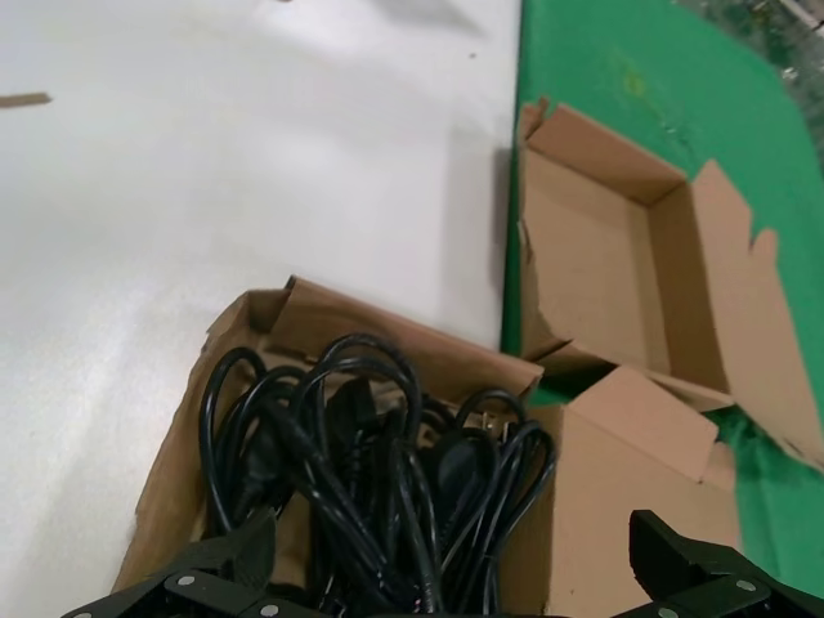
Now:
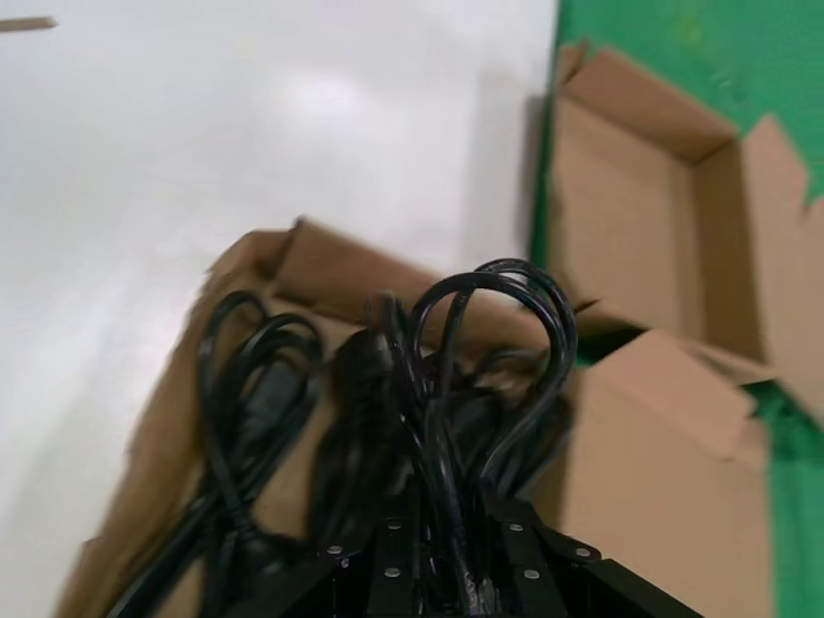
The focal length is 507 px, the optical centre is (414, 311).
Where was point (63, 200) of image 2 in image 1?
[60, 266]
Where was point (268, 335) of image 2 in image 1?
[263, 389]
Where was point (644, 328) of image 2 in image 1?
[613, 364]
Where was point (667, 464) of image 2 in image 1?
[643, 491]
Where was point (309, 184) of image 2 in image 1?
[295, 241]
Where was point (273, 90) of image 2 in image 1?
[258, 153]
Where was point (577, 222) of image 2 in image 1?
[546, 265]
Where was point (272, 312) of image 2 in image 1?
[267, 365]
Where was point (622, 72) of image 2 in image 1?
[579, 127]
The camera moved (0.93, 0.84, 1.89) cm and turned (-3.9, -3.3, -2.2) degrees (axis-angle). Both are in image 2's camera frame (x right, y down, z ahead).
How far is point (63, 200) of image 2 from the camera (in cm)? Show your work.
Match in image 1: (60, 266)
Lens distortion: small
Without the rotation = (60, 266) rotated by (3.9, 3.3, 2.2) degrees = (101, 221)
Shift in x = 101 - 63 = 38 px
Pixels from centre = 101 - 414 = -313 px
Depth = (focal length * move right - pixels from centre * move ahead) / shift = (507 * 0.93 - (-313) * 1.89) / 38 = (471.51 - (-591.57)) / 38 = 1063.08 / 38 = 28.0 cm
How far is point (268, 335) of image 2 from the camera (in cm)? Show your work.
Match in image 1: (263, 389)
Lens distortion: small
Without the rotation = (263, 389) rotated by (3.9, 3.3, 2.2) degrees = (293, 348)
Shift in x = 293 - 268 = 25 px
Pixels from centre = 293 - 414 = -121 px
Depth = (focal length * move right - pixels from centre * move ahead) / shift = (507 * 0.93 - (-121) * 1.89) / 25 = (471.51 - (-228.69)) / 25 = 700.2 / 25 = 28.0 cm
